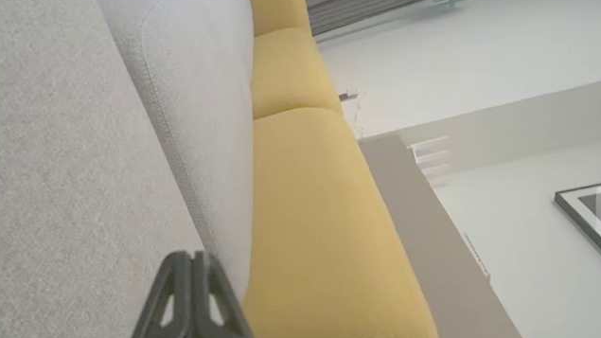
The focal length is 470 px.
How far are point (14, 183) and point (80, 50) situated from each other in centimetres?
14.3

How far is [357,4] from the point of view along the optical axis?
3.428 metres

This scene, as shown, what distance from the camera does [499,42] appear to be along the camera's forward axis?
2671 millimetres

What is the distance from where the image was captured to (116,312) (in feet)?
0.856

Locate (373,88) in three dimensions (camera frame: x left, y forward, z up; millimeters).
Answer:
(-340, 2428, 392)

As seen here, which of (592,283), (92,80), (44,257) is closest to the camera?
(44,257)

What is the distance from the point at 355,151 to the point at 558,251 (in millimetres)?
783

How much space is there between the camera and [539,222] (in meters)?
1.829

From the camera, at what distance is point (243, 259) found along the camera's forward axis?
2.881 ft

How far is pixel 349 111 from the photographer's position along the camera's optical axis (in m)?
2.256

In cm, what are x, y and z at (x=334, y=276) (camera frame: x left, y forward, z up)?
(-6.4, 93.7, -21.1)

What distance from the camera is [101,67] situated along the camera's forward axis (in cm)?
33.2

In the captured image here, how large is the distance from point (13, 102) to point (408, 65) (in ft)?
8.252

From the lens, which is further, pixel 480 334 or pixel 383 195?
pixel 383 195

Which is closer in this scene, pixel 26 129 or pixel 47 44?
pixel 26 129

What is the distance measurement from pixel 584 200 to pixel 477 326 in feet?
3.168

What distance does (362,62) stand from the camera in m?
2.755

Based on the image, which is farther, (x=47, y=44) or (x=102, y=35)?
(x=102, y=35)

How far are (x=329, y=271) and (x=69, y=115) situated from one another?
756 millimetres

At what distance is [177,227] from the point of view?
42.6 cm

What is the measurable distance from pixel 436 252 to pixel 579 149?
3.646 feet

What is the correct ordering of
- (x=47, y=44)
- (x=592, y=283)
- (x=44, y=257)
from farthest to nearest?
(x=592, y=283)
(x=47, y=44)
(x=44, y=257)

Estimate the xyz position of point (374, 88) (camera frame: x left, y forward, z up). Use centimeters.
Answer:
(-34.4, 242.9, 39.2)
